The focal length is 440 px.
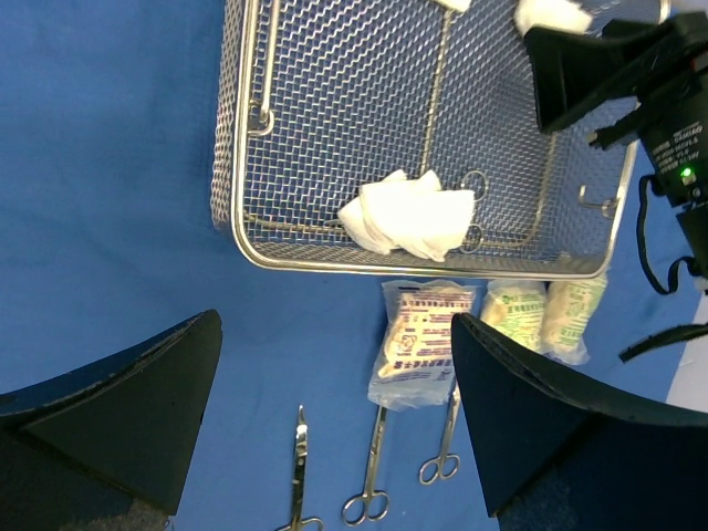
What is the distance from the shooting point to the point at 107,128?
9.15 inches

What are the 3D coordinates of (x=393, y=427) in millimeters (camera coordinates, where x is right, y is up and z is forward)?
(38, -142, 393)

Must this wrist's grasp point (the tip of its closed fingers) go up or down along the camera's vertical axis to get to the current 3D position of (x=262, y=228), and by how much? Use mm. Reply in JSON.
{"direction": "up", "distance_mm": 45}

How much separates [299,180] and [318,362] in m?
0.138

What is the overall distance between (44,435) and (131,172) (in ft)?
0.690

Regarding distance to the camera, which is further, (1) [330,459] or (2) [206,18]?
(1) [330,459]

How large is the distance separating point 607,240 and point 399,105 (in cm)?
22.8

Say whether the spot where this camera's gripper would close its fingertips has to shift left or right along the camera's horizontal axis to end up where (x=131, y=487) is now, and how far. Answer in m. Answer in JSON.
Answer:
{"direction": "left", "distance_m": 0.041}

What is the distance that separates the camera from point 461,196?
0.355 metres

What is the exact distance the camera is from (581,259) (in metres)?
0.402

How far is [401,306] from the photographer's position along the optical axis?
344mm

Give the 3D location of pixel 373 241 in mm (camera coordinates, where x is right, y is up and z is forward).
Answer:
(15, 20, 309)

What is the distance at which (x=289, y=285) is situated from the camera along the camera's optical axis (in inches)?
12.19

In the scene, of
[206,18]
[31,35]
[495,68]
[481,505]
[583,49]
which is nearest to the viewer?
[31,35]

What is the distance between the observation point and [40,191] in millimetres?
224

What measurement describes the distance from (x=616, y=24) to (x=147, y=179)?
14.36 inches

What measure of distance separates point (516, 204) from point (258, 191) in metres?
0.249

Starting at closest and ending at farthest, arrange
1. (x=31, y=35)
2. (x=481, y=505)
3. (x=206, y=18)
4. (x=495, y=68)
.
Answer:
(x=31, y=35)
(x=206, y=18)
(x=495, y=68)
(x=481, y=505)

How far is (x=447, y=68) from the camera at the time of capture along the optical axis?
1.102 ft

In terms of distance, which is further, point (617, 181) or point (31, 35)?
point (617, 181)

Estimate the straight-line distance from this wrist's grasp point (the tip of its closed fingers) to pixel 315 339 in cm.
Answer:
18.6

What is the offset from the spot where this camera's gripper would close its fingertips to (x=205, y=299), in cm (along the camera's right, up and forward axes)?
(-9.0, -0.2, 13.1)

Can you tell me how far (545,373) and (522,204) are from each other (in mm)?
354

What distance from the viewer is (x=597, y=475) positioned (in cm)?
6.2

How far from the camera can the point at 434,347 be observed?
1.179 ft

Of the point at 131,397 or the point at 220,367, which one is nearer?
the point at 131,397

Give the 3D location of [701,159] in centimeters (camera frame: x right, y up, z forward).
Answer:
(20.3, 6.4, 24.9)
